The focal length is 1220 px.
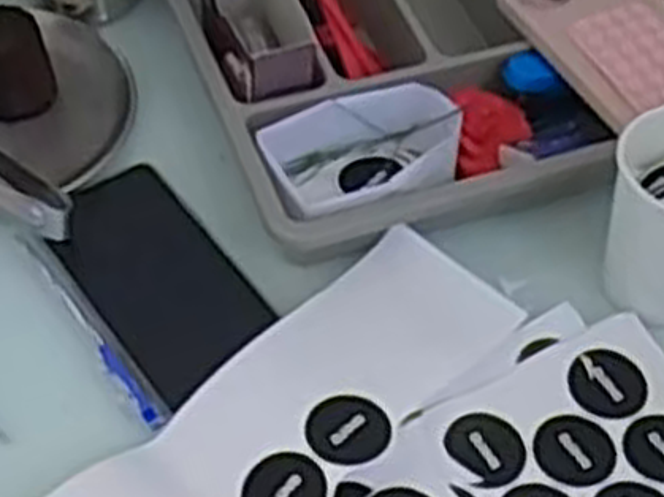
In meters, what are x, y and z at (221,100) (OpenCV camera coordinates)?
(-0.058, -0.078, 0.643)

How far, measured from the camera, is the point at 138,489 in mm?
527

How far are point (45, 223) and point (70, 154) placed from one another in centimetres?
10.6

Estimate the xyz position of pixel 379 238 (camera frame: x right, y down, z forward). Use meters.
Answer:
(0.024, -0.005, 0.626)

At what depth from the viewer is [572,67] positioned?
65.6cm

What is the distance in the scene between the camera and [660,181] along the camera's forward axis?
2.008 feet

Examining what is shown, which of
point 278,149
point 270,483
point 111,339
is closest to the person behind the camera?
point 270,483

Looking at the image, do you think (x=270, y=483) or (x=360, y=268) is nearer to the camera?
(x=270, y=483)

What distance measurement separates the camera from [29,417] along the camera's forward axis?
0.570 meters

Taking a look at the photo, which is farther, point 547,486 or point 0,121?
point 0,121

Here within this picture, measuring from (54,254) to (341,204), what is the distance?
0.149 metres

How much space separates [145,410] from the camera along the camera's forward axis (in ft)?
1.880

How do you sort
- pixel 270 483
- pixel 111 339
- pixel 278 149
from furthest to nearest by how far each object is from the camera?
pixel 278 149
pixel 111 339
pixel 270 483

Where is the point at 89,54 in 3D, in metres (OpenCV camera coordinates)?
(-0.137, -0.110, 0.689)

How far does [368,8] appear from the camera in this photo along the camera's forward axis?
0.738 meters

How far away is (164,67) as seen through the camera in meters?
0.754

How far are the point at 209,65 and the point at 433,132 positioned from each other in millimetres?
125

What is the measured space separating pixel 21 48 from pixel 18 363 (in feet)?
0.624

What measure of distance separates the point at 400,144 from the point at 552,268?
10.3cm

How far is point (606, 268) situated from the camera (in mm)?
634

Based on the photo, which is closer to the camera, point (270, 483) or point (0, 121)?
point (270, 483)

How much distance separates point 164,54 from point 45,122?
0.305 ft

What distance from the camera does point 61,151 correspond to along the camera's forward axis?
706 millimetres
